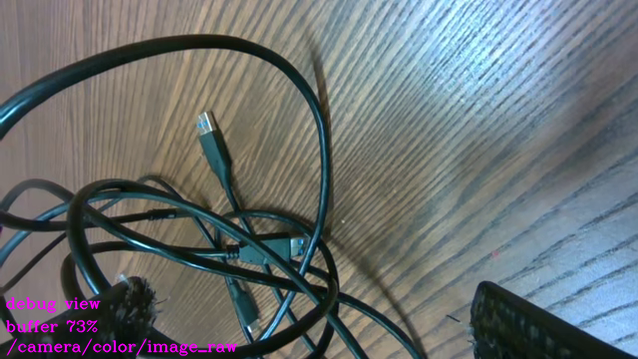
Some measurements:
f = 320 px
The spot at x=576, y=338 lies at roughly 6.3 centimeters from the camera.
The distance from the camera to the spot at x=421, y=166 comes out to 14.3 centimeters.
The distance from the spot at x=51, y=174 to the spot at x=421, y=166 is 44.1 centimeters.
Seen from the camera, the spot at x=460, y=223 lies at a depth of 14.2 centimeters.
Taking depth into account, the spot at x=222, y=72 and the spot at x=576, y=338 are 18.9 centimeters apart.
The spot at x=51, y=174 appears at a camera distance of 38.8 centimeters.
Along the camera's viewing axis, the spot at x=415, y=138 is 14.1 centimeters out.
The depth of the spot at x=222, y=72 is 18.9 centimeters.
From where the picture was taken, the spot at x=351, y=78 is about 14.8 centimeters away.
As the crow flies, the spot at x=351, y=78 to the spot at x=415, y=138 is 4.0 centimeters.
